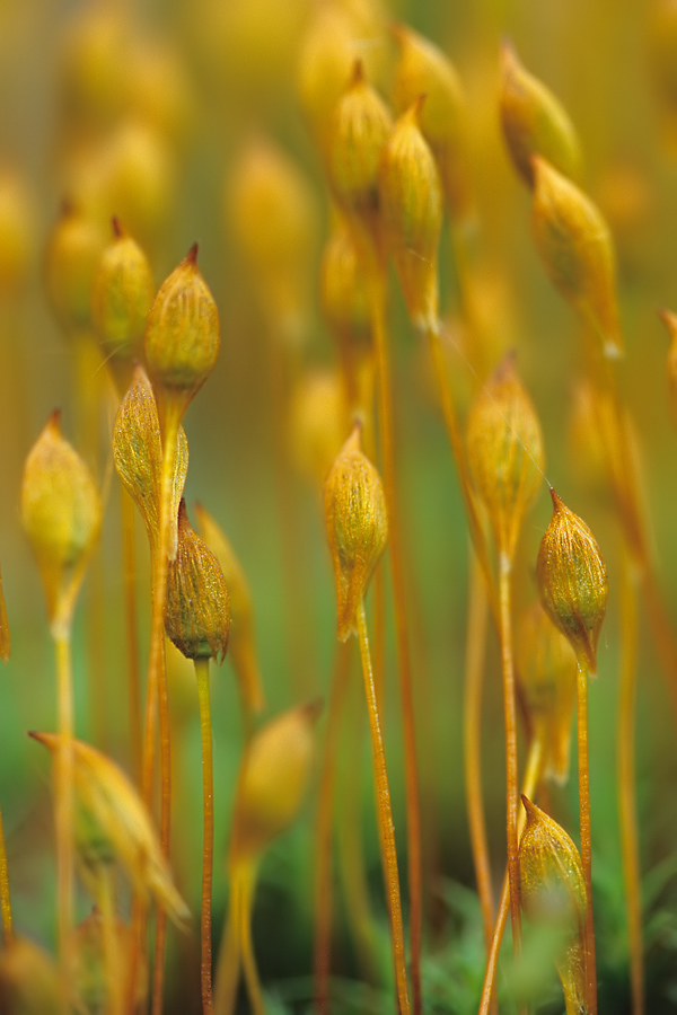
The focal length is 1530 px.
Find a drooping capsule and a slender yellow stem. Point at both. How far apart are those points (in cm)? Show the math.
Drooping capsule: at (572, 582), depth ≈ 4.6 cm
Slender yellow stem: at (509, 747), depth ≈ 4.7 cm
Offset across the image ≈ 0.5 cm
Depth offset = 4.7 − 4.6 = 0.1 cm
Total distance = √(offset across the image² + depth offset²) = √(0.5² + 0.1²) = 0.5 cm
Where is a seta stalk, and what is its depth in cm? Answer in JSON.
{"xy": [476, 740], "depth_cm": 5.8}
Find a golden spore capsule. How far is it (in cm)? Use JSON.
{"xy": [413, 215], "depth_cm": 4.9}
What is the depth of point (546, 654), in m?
0.051
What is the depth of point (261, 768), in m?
0.048
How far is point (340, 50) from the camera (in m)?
0.058
